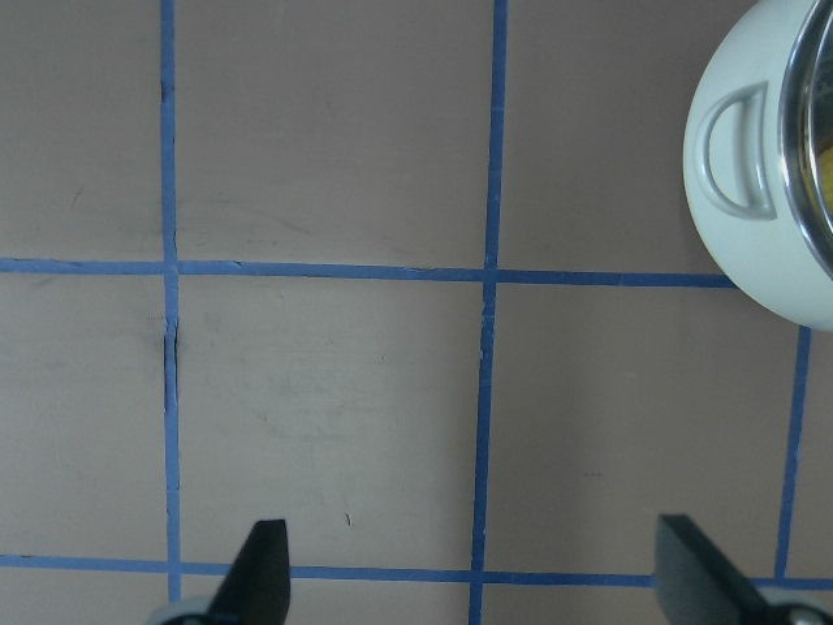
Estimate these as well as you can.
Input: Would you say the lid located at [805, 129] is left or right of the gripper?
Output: right
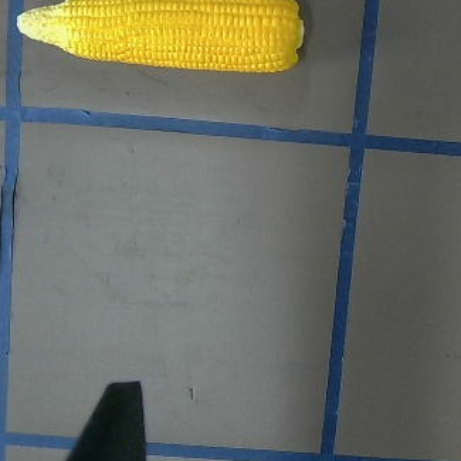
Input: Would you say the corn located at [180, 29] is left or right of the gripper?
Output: left
